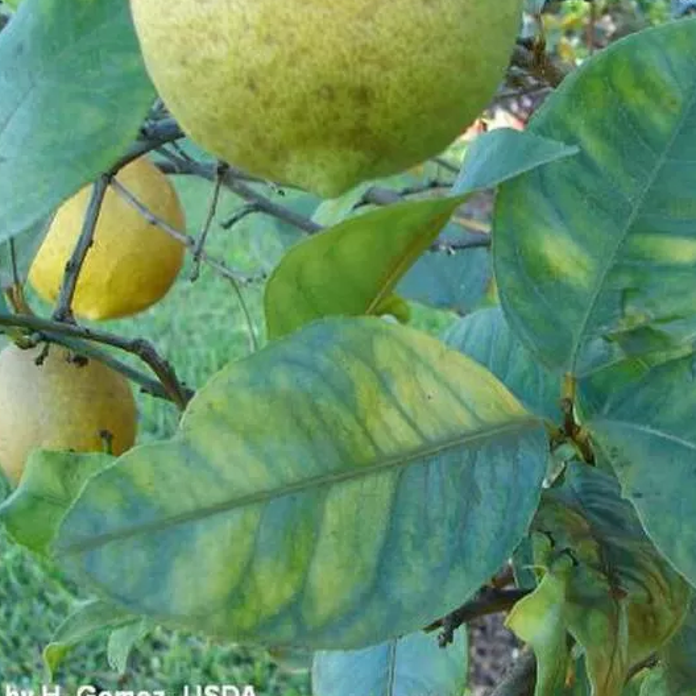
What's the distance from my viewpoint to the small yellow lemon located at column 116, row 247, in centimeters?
83.8

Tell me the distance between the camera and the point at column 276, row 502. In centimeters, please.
49.3

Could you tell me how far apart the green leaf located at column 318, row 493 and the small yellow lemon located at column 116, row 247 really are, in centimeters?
36.5

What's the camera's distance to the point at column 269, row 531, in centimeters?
49.1

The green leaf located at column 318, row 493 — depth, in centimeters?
49.7

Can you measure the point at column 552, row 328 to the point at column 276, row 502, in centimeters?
8.7

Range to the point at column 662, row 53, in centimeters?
52.7

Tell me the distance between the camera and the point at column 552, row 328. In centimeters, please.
53.3

